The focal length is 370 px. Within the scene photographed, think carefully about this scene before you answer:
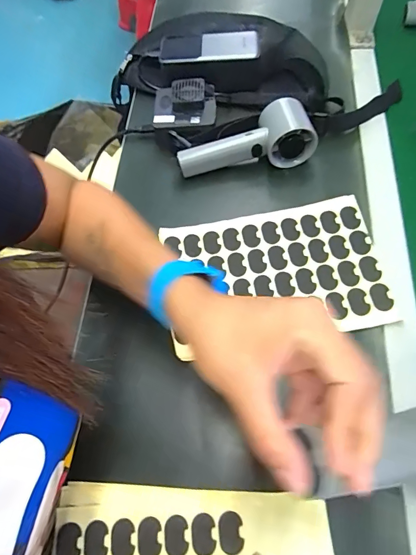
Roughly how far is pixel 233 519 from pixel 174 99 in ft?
1.518

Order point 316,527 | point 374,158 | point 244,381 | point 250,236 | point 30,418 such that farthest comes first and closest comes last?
point 374,158, point 250,236, point 316,527, point 30,418, point 244,381

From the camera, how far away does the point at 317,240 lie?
16.01 inches

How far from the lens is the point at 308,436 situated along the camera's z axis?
0.176 metres

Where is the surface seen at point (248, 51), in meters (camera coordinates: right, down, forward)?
(0.052, -0.285, 0.484)

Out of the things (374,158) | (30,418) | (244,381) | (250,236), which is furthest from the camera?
(374,158)

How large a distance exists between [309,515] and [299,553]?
0.086 feet

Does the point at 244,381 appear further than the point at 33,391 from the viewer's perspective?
No

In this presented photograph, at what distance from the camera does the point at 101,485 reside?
320 mm

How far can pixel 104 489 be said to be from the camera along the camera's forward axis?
0.317 meters

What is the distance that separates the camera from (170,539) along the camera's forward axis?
11.62 inches

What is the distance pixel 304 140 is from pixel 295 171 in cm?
3.8

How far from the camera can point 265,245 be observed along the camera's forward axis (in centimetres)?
41.2

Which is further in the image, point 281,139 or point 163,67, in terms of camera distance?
point 163,67

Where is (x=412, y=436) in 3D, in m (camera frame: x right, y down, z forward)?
(0.126, 0.098, 0.227)

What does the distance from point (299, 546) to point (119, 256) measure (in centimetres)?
25.7

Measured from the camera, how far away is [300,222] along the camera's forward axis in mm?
420

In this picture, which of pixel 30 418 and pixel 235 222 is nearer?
pixel 30 418

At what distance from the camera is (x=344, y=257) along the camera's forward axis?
0.398 metres

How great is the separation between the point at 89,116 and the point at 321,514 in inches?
35.16

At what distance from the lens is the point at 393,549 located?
0.920ft

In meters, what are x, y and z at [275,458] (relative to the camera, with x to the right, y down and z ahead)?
(0.032, 0.085, 0.172)
